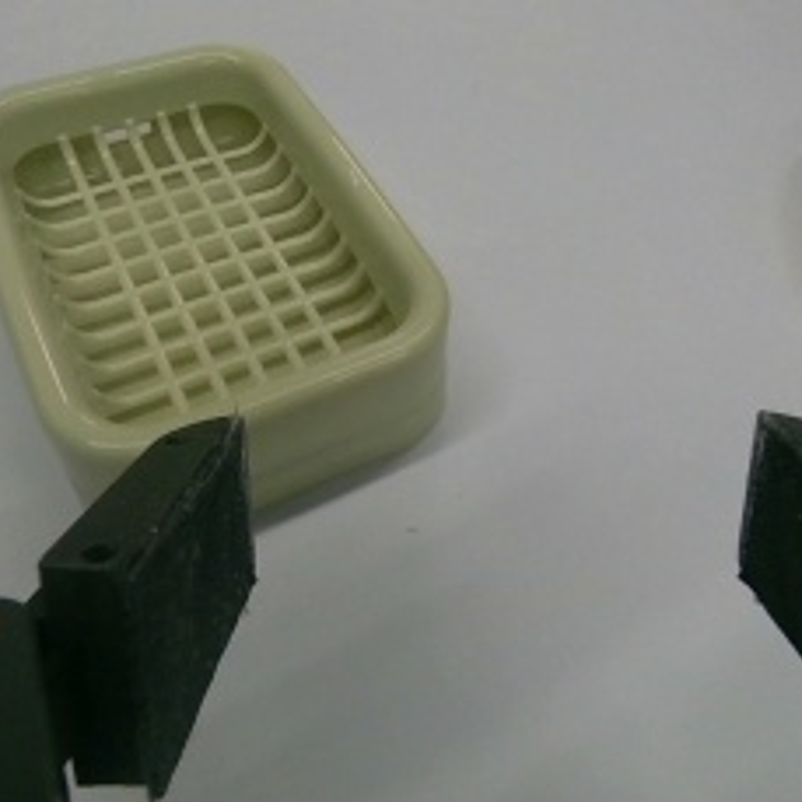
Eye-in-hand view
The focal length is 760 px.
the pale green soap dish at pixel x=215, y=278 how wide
8.3 cm
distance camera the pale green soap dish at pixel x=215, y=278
18.1 cm
